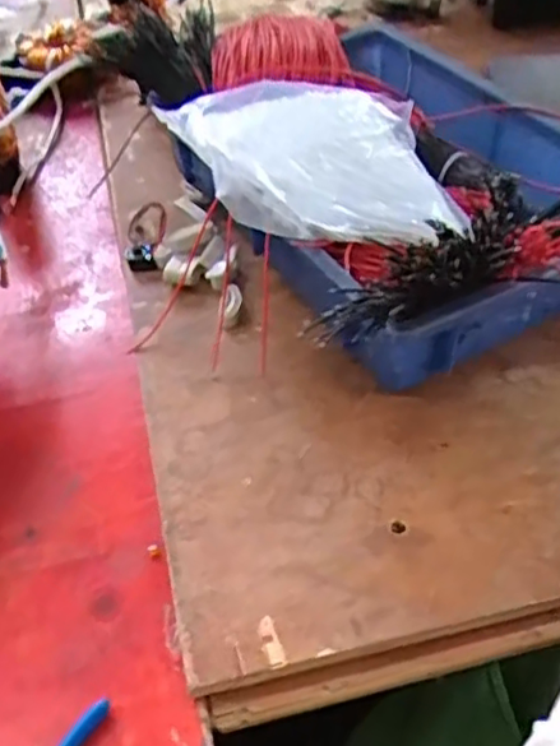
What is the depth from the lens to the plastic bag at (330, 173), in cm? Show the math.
Opposite edges: (152, 106), (469, 222)
Actual span across the view ≈ 28.4 cm
Span in pixels = √((469 − 152)² + (222 − 106)²) = 338 px
Focal length ≈ 770 px
Distance from the camera = focal length × actual span ÷ span in pixels = 770 × 28.4 ÷ 338 = 64.7 cm
